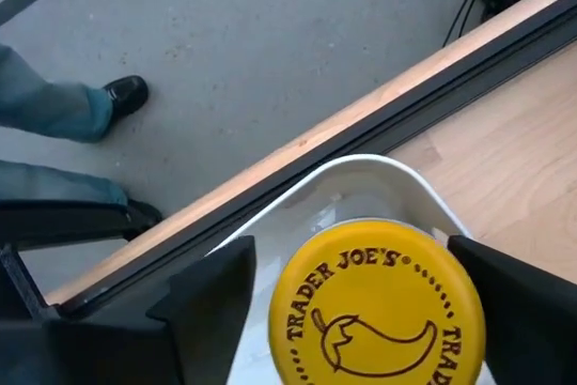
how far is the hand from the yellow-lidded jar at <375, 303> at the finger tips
34 mm in a straight line.
